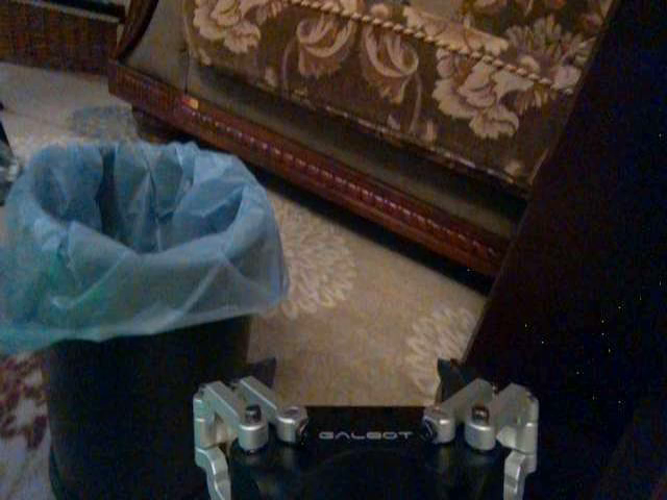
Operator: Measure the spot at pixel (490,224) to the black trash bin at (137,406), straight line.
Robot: Around 81.5 centimeters, point to point.
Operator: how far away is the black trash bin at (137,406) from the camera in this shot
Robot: Around 33.4 centimeters.
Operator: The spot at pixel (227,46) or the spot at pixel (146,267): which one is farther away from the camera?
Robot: It would be the spot at pixel (227,46).
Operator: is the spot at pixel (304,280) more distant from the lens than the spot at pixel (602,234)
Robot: Yep.
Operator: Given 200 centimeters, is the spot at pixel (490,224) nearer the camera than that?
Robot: Yep.
